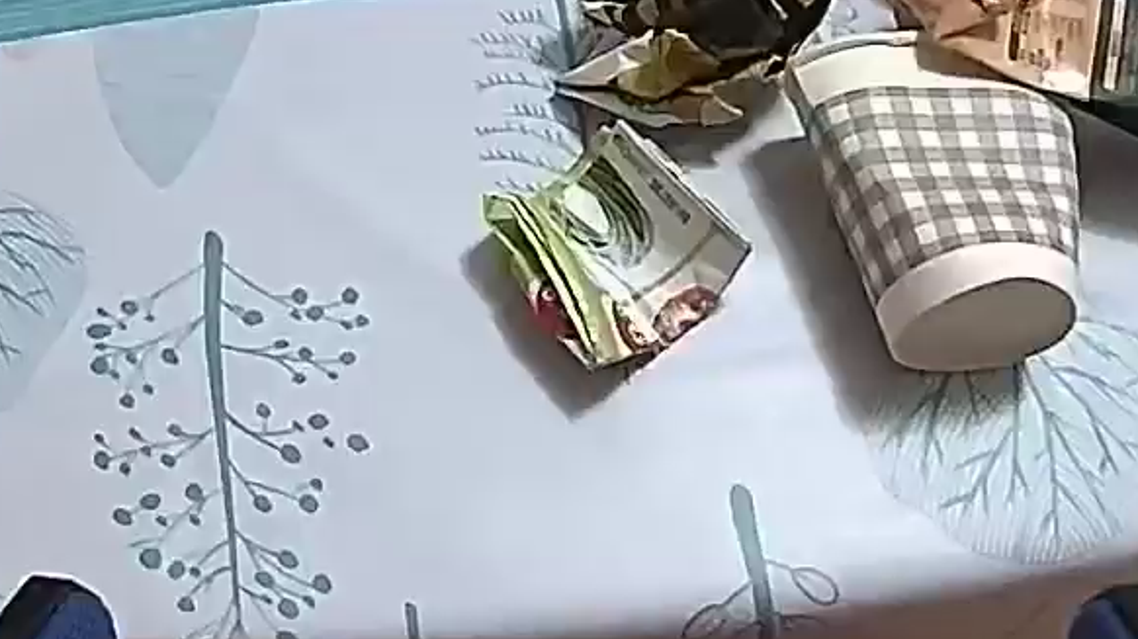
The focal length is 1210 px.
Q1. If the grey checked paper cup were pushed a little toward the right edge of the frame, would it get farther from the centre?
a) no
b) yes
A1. b)

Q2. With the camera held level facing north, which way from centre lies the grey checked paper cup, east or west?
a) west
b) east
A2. b)

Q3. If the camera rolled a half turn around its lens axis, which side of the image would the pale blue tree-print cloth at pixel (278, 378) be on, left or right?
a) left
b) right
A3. b)

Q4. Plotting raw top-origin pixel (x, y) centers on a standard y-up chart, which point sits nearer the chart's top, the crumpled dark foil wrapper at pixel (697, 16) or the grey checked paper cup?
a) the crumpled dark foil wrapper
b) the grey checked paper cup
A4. b)

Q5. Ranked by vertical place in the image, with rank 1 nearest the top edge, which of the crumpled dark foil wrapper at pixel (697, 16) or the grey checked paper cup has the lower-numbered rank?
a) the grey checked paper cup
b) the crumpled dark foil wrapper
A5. b)

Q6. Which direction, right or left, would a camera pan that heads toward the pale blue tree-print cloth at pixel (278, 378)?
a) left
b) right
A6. a)

